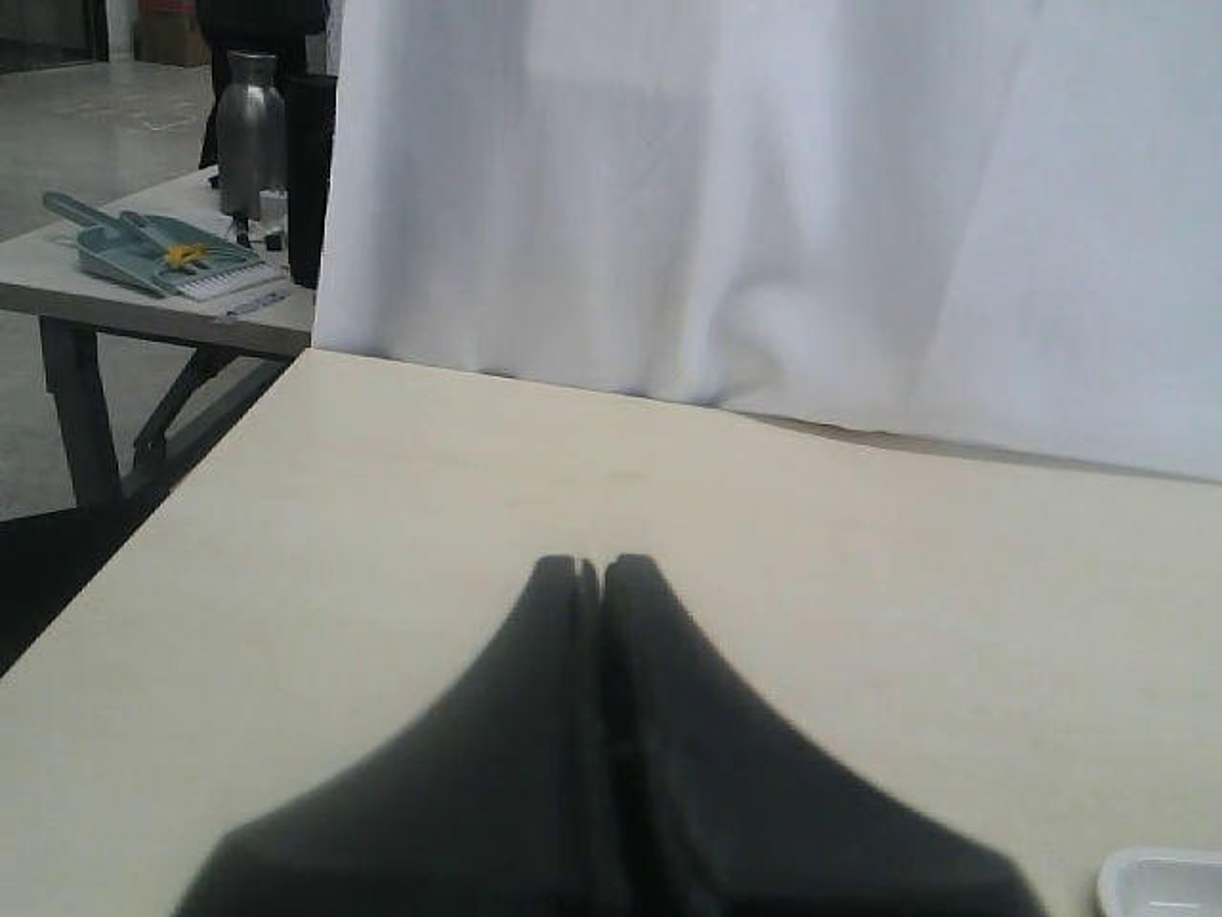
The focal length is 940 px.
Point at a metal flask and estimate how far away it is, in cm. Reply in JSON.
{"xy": [252, 106], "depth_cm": 87.8}
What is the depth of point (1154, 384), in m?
0.64
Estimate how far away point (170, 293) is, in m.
0.73
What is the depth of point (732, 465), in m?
0.60
